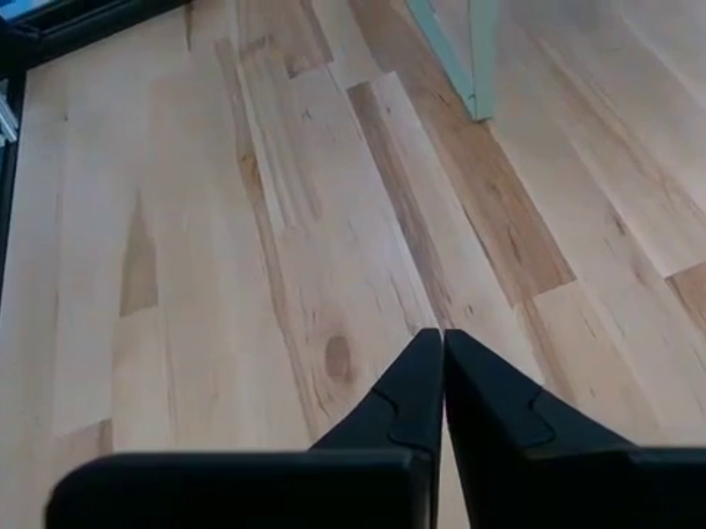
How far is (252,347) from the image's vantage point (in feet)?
1.045

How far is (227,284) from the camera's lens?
1.139ft

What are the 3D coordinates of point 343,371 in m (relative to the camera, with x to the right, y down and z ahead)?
(-0.005, 0.065, 0.292)

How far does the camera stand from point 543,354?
10.26 inches

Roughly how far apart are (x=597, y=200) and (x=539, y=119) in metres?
0.079

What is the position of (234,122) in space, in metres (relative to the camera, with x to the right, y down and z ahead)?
(-0.101, -0.122, 0.422)

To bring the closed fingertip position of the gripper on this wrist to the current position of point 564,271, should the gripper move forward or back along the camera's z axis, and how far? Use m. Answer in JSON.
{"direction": "forward", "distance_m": 0.171}

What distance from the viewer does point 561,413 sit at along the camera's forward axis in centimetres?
6.4

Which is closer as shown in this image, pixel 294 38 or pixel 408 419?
pixel 408 419

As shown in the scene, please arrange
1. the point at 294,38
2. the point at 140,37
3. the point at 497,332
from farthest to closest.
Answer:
the point at 140,37 > the point at 294,38 > the point at 497,332

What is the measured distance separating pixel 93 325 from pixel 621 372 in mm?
355

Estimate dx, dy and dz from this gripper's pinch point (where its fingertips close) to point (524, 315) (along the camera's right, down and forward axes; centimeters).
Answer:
(8.0, 1.1, 16.6)

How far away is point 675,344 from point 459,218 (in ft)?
0.485

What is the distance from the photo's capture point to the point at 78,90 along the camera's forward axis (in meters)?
0.510

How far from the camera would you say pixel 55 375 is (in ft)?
1.166

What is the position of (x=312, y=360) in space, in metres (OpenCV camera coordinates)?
(-0.024, 0.060, 0.302)

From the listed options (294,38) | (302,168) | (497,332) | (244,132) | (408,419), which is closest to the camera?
(408,419)

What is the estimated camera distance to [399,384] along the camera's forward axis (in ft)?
0.248

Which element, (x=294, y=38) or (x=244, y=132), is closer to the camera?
(x=244, y=132)

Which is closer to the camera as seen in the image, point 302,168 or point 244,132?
point 302,168

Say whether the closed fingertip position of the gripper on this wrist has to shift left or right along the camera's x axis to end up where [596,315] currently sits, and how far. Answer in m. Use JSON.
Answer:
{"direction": "right", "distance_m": 0.118}

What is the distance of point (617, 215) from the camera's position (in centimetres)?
28.3

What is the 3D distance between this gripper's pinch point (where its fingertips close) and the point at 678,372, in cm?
20.2

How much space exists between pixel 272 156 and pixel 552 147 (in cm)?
21.5

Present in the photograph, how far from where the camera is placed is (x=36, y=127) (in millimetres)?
501

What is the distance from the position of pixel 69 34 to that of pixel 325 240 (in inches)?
16.39

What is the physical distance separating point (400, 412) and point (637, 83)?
357 mm
